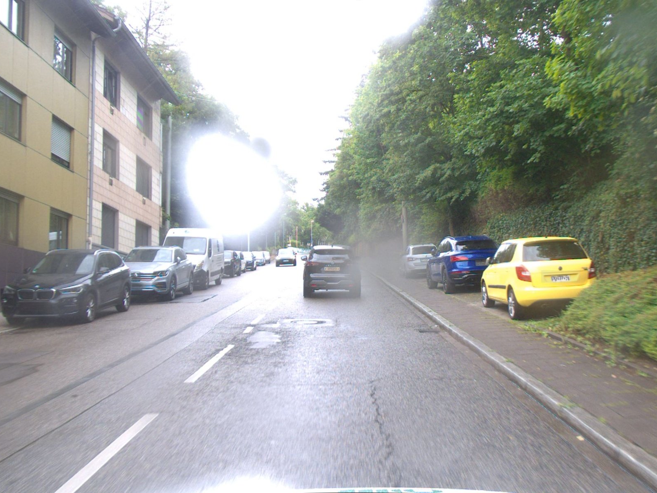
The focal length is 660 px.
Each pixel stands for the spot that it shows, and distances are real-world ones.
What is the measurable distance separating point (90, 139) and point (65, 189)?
2754 mm

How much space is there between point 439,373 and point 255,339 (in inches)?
162

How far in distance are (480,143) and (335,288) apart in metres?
6.16

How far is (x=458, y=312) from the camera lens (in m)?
14.5

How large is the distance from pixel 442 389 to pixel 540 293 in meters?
5.75

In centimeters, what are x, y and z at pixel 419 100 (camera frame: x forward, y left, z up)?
(3187, -439, 670)

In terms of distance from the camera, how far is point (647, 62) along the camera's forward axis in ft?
26.4

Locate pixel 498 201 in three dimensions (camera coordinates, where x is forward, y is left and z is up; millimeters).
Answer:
(25665, -6656, 1685)

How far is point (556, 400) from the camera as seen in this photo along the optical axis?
20.4ft

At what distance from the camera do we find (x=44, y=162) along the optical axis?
20179 millimetres

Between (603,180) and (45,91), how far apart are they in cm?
1634

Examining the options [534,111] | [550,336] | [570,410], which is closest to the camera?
[570,410]

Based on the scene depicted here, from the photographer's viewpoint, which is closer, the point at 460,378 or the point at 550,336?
the point at 460,378

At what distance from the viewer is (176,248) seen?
23.1 m

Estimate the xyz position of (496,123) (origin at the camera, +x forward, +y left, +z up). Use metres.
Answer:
(17.84, -4.56, 3.20)

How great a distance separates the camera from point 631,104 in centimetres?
1142

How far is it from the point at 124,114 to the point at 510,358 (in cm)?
2300

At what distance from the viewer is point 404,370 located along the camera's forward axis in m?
8.20

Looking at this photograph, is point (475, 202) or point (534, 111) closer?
point (534, 111)

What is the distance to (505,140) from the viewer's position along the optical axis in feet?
61.5

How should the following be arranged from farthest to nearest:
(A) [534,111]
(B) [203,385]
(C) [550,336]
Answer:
(A) [534,111] > (C) [550,336] > (B) [203,385]

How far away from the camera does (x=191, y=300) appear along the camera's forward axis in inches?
833
